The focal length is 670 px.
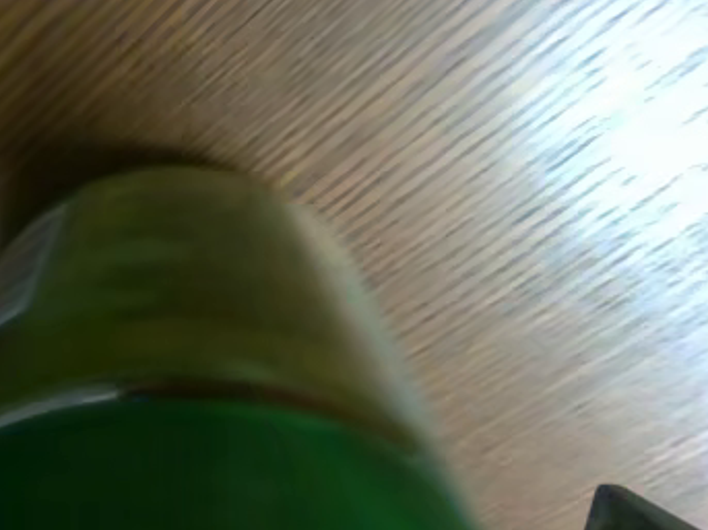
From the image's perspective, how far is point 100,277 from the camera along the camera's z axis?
0.230 feet

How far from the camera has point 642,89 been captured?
0.119 m

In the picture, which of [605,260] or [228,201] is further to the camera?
[605,260]

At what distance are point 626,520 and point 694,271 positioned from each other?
6.9 cm

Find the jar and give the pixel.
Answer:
[166,361]

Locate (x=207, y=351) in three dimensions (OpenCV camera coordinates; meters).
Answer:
(-0.013, 0.008, 0.059)

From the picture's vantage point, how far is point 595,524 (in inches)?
3.54

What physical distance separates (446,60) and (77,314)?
0.072 m

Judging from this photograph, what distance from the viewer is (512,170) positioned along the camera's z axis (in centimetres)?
12.1

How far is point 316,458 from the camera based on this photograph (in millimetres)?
54

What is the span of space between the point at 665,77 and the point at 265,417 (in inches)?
3.79

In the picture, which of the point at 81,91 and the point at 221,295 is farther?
the point at 81,91

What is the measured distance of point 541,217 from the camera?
126 mm

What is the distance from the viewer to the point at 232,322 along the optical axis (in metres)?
0.065

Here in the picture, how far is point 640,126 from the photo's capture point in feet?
0.401

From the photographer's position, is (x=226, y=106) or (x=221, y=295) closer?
(x=221, y=295)

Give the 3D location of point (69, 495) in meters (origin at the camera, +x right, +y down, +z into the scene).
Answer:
(-0.021, 0.017, 0.047)
